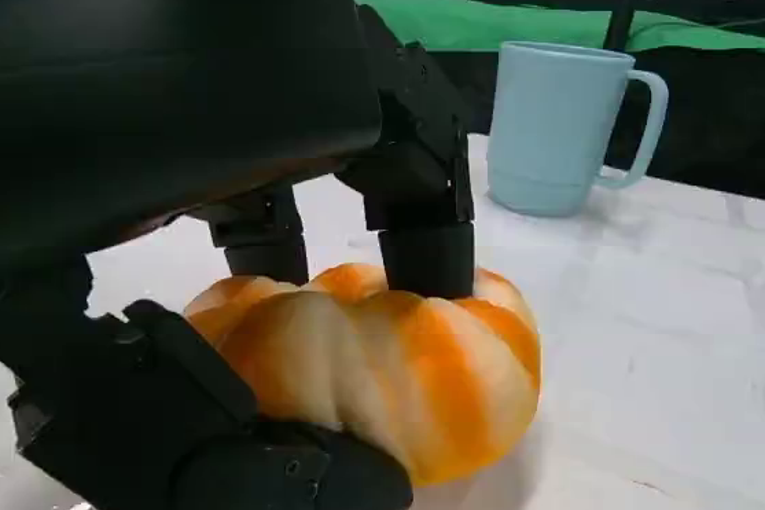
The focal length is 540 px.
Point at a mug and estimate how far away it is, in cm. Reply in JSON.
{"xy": [558, 91], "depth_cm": 30.0}
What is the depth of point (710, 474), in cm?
16.4
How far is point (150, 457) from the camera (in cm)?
7.9
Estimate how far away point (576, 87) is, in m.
0.30
